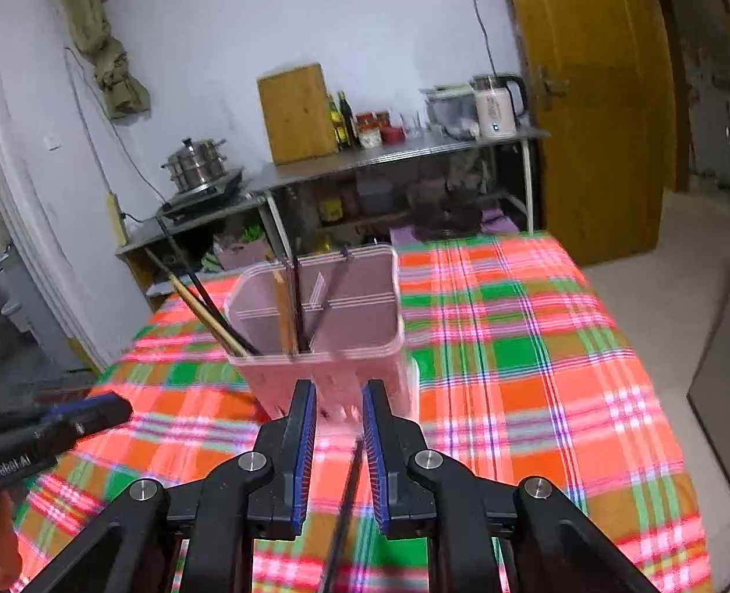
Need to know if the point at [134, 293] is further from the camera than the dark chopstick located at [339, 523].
yes
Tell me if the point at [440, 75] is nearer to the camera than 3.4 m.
yes
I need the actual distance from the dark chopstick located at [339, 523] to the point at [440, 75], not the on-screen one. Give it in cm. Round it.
175 cm
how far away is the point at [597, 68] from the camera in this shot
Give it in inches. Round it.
42 in
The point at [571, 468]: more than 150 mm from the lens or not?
yes
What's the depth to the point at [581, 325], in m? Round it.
0.35 m
